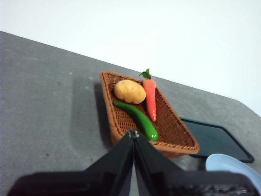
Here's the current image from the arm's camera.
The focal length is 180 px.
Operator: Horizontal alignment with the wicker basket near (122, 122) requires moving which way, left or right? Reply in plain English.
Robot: In this image, the wicker basket near (122, 122) sits on the gripper's left.
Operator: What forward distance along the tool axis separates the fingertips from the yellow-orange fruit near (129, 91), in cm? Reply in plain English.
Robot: Along the tool axis, the yellow-orange fruit near (129, 91) sits beyond the tool tip by 35.7cm.
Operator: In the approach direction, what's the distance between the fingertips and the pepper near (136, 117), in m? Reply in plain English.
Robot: Looking down the gripper's axis, the fingertips are behind the pepper near (136, 117) by 0.286m.
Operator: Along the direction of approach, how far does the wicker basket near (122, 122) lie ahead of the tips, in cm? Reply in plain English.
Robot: In the gripper's forward direction, the gap from the tips to the wicker basket near (122, 122) measures 27.4cm.
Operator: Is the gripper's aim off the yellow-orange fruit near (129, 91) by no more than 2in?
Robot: no
